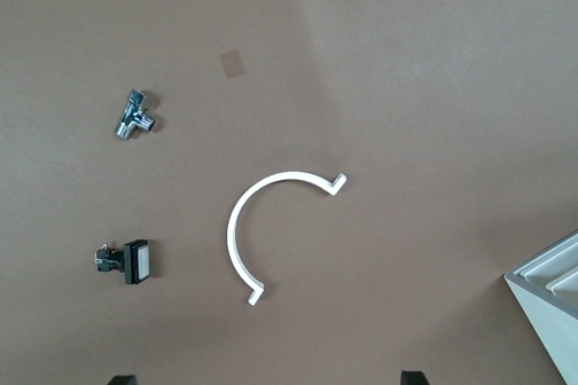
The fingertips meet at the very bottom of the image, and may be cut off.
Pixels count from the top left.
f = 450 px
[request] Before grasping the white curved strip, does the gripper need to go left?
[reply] nope
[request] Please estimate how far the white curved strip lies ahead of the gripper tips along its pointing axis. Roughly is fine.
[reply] 15 in in the pointing direction.
